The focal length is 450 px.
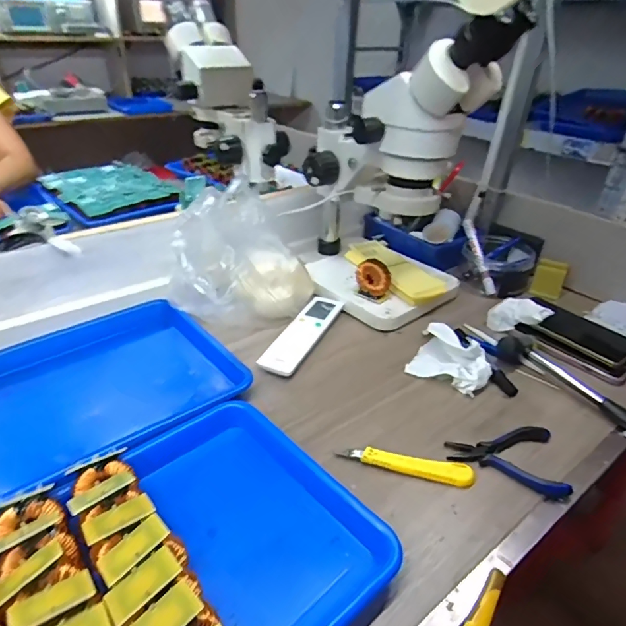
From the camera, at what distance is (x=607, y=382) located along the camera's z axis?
587 millimetres

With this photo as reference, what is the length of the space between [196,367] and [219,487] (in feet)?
0.58

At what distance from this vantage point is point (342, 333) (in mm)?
680

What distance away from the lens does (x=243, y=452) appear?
1.553 ft

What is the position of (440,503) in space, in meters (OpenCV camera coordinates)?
(0.124, 0.186, 0.426)

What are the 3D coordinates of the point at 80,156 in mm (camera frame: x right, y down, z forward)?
(-1123, -750, 2206)

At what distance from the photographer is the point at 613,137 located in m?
1.21

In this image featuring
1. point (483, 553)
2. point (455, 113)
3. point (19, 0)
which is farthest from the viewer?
point (19, 0)

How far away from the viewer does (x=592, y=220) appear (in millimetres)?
763

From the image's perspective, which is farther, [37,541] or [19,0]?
[19,0]

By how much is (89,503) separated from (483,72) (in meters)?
0.60

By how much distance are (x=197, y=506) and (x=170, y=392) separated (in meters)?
0.17

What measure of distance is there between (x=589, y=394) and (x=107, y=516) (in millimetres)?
542

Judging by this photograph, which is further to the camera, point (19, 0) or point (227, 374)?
point (19, 0)

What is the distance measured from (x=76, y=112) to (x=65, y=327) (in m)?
1.67

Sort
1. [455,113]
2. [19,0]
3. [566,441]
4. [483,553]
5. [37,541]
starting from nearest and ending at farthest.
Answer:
[37,541]
[483,553]
[566,441]
[455,113]
[19,0]

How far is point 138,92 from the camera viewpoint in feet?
7.98

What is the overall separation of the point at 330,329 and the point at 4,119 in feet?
3.14

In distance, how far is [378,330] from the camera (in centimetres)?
67.6

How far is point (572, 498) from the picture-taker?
0.44m

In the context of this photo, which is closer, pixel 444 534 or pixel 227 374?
pixel 444 534

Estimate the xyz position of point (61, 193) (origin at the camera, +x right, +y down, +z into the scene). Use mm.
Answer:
(-561, -262, 1008)

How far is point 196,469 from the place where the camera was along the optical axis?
471mm
